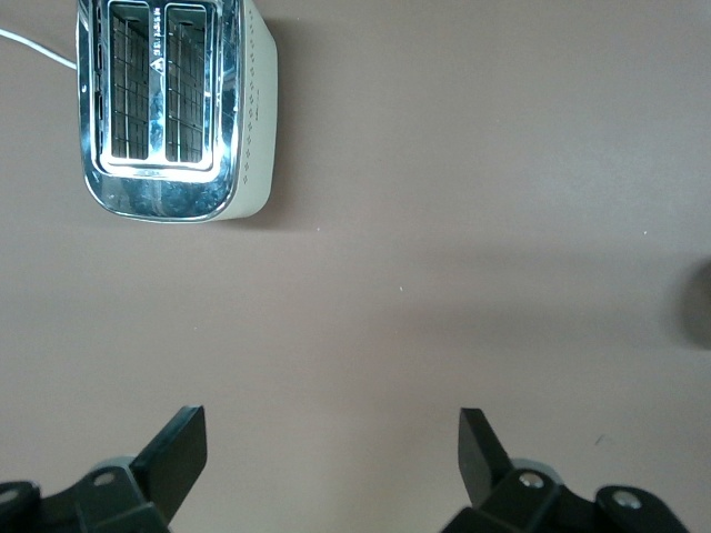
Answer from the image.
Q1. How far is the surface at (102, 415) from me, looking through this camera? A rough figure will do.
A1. approximately 25 in

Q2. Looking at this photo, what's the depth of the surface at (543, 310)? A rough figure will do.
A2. approximately 24 in

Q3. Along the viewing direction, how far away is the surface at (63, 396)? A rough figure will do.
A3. approximately 25 in

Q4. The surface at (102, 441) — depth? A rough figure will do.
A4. approximately 25 in

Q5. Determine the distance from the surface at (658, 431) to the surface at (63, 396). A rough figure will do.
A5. approximately 34 in

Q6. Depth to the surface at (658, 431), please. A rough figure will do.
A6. approximately 25 in

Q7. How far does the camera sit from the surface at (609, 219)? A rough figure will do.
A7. approximately 23 in

